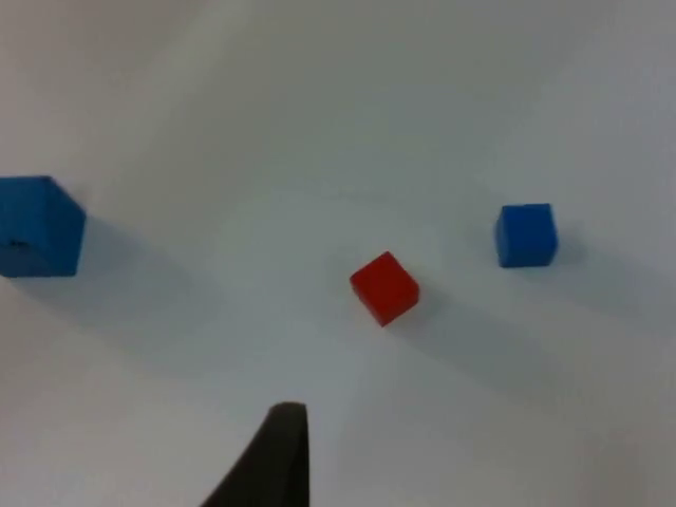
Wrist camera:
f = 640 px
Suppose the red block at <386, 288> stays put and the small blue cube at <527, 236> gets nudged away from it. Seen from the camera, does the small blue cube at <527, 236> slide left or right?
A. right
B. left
A
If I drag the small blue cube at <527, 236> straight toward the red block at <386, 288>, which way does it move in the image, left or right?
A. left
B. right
A
